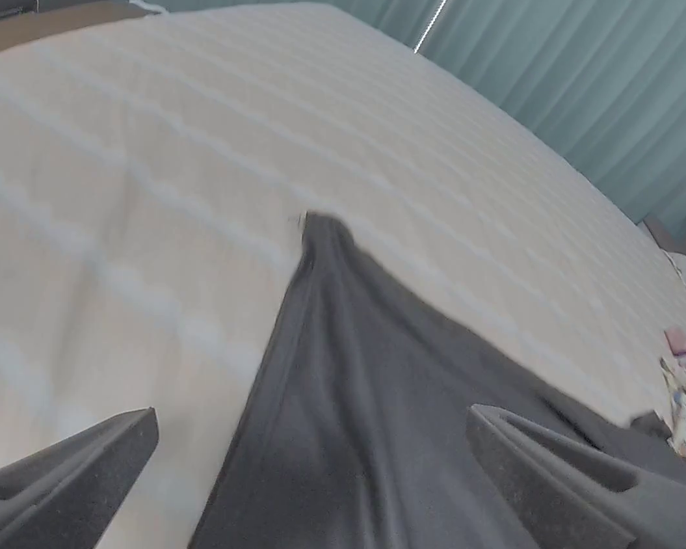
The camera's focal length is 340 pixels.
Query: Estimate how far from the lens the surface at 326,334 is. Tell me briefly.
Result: The camera depth at the surface at 326,334 is 7.9 inches.
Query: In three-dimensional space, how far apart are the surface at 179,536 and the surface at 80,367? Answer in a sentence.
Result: Between the surface at 179,536 and the surface at 80,367, the distance is 3.6 inches.
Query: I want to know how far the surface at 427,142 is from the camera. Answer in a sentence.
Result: From the lens, the surface at 427,142 is about 18.6 inches away.
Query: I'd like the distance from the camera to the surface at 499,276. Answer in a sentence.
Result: From the viewpoint of this photo, the surface at 499,276 is 13.6 inches away.
